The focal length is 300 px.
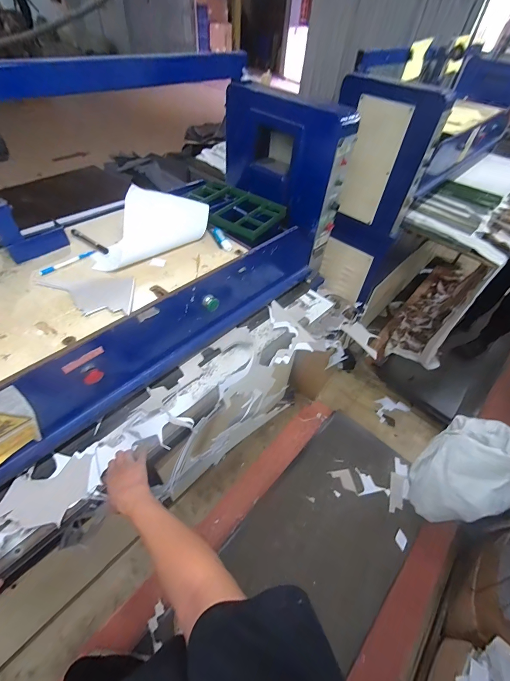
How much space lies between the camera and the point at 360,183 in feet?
5.035

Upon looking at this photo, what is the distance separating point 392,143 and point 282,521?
70.76 inches

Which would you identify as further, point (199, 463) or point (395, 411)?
point (395, 411)

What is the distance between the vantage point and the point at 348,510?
1.474 metres

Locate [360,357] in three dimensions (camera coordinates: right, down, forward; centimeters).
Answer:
(79.9, 12.8, 229.9)

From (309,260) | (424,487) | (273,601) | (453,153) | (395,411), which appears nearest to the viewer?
(273,601)

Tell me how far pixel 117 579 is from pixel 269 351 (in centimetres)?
137.9

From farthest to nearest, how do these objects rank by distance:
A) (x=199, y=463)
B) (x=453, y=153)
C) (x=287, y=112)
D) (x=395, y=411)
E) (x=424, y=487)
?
(x=395, y=411) → (x=453, y=153) → (x=424, y=487) → (x=199, y=463) → (x=287, y=112)

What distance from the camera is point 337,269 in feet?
6.074

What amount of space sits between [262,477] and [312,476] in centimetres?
26.6

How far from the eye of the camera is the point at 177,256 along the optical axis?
802 millimetres

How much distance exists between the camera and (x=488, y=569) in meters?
1.181

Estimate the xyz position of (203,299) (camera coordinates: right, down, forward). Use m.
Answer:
(-0.135, -0.108, 0.788)

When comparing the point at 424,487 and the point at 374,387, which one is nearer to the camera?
the point at 424,487

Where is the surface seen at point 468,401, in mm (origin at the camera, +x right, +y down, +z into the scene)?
(1450, 411, 2055)

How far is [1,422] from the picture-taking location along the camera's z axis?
56.5 cm

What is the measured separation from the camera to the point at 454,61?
74.24 inches

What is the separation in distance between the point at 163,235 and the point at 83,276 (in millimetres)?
221

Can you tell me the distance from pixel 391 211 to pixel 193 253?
1.145m

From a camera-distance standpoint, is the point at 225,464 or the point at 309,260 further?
the point at 225,464

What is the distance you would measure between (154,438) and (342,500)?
3.794 ft

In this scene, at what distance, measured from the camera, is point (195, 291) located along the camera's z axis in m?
0.751

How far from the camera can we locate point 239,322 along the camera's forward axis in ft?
3.196
